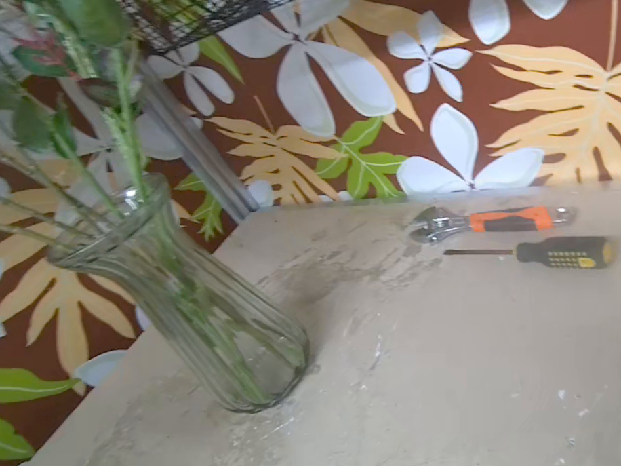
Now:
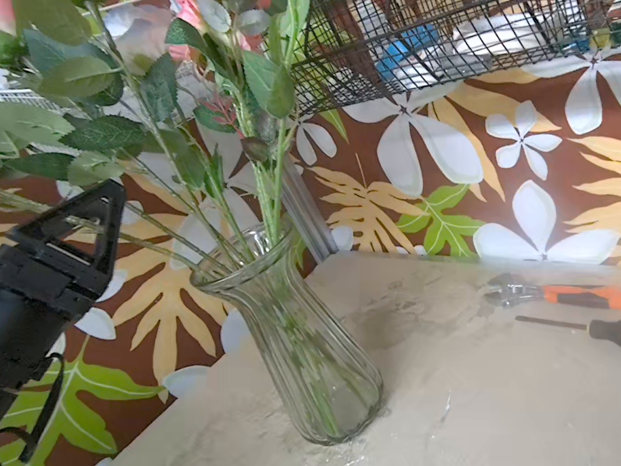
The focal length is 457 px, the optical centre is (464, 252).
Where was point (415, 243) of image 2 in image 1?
[338, 189]
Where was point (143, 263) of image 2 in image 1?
[21, 249]
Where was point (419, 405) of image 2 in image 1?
[348, 357]
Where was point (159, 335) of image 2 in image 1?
[60, 324]
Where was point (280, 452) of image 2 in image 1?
[205, 427]
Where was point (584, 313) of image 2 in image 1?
[511, 238]
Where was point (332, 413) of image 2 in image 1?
[254, 379]
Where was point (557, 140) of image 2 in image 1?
[467, 54]
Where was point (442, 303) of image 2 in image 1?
[368, 248]
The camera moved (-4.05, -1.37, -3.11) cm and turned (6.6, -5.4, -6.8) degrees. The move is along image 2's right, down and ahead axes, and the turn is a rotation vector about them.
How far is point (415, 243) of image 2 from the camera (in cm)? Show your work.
Match in image 1: (338, 189)
Lens distortion: small
Corrected for the turn = (338, 189) rotated by (-6.6, 5.4, 6.8) degrees = (389, 231)
Parallax in x = 389 - 415 = -26 px
Pixels from centre = 389 - 464 = -75 px
Depth = (focal length × move right - pixels from centre × move ahead) / parallax = (457 × (-4.05) - (-75) × (-3.11)) / (-26) = (-1850.85 - 233.25) / (-26) = -2084.1 / (-26) = 80.2 cm
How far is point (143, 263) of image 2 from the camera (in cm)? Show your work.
Match in image 1: (21, 249)
Lens distortion: small
Corrected for the turn = (21, 249) rotated by (-6.6, 5.4, 6.8) degrees = (98, 254)
Parallax in x = 98 - 143 = -45 px
Pixels from centre = 98 - 464 = -366 px
Depth = (focal length × move right - pixels from centre × move ahead) / parallax = (457 × (-4.05) - (-366) × (-3.11)) / (-45) = (-1850.85 - 1138.26) / (-45) = -2989.11 / (-45) = 66.4 cm
